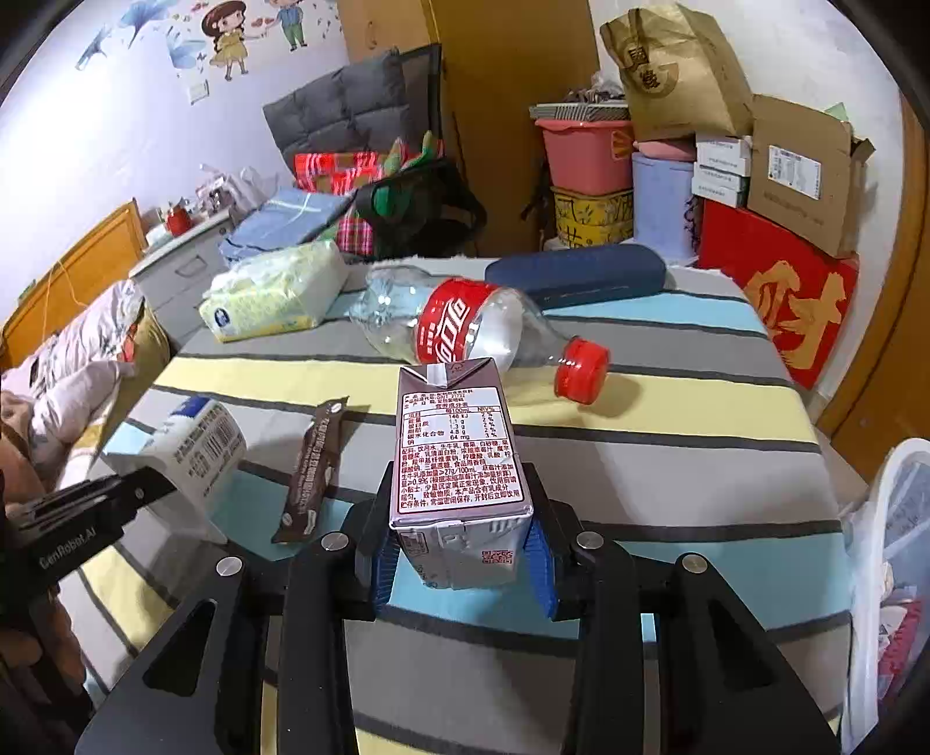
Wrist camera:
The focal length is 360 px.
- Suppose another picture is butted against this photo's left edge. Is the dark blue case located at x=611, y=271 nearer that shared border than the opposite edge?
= no
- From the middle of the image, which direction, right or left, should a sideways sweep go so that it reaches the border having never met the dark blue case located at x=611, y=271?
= left
